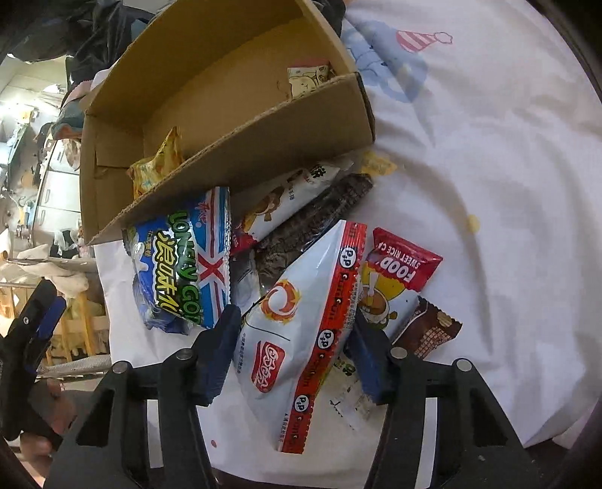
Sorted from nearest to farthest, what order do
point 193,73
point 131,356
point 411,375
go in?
point 411,375 < point 193,73 < point 131,356

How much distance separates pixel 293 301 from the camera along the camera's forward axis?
86 mm

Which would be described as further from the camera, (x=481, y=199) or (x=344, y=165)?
(x=344, y=165)

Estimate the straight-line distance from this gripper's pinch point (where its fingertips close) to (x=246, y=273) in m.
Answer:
0.043

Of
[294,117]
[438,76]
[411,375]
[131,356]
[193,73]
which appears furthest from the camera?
[131,356]

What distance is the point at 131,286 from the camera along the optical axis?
10.84 inches

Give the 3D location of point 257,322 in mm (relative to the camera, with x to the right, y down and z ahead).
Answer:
(-14, 30, 92)

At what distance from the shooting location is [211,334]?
3.49 inches

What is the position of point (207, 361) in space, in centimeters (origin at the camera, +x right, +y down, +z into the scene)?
(-3.1, 4.0, 7.4)

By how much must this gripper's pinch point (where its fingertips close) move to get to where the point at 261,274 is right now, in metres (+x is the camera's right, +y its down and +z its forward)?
(-0.020, -0.021, 0.018)

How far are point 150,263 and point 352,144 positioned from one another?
0.503ft

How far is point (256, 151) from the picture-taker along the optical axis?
0.360 feet

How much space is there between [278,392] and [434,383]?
6.1 centimetres

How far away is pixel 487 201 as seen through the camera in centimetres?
9.5

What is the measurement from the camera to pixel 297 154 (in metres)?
0.129

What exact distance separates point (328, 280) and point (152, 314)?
0.427ft

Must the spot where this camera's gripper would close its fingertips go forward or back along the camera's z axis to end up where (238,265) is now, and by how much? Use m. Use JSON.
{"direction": "forward", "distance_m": 0.025}

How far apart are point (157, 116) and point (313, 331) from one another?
0.329 m

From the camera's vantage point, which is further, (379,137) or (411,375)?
(379,137)

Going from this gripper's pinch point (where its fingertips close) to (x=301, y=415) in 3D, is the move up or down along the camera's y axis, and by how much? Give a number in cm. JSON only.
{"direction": "down", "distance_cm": 3.4}

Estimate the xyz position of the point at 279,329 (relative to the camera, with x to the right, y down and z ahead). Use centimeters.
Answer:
(-0.5, 3.0, 8.6)

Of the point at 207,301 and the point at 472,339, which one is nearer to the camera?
the point at 472,339

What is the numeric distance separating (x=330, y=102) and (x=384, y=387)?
0.106m

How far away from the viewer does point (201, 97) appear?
206 millimetres

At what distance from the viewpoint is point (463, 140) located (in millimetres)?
105

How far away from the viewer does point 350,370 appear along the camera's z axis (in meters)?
0.123

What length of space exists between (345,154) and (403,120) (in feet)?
0.165
